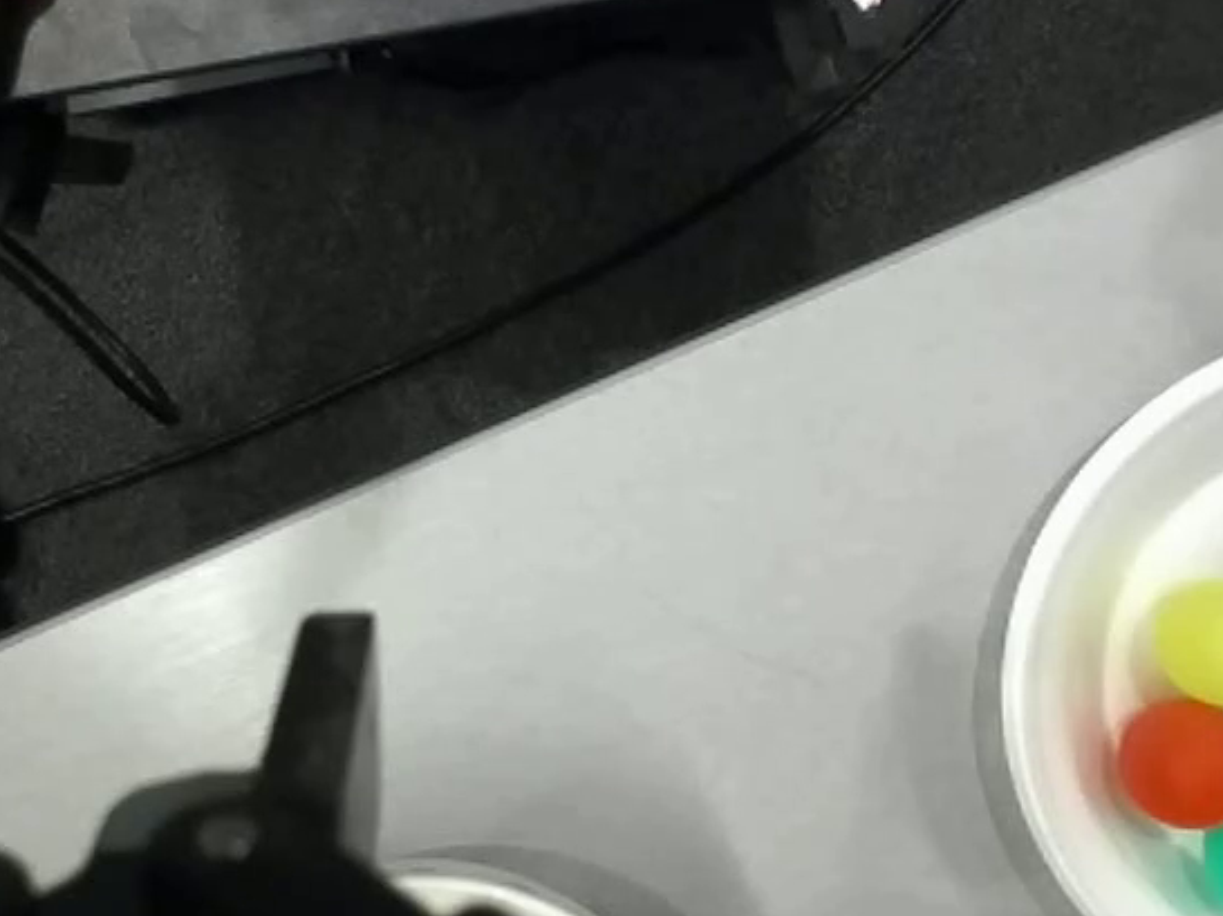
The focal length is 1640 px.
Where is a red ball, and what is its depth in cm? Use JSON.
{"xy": [1179, 746], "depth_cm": 48.5}
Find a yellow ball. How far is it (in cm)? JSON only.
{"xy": [1219, 617], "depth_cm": 48.8}
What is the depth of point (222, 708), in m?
0.544
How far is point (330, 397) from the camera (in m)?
1.307
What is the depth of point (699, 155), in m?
1.260
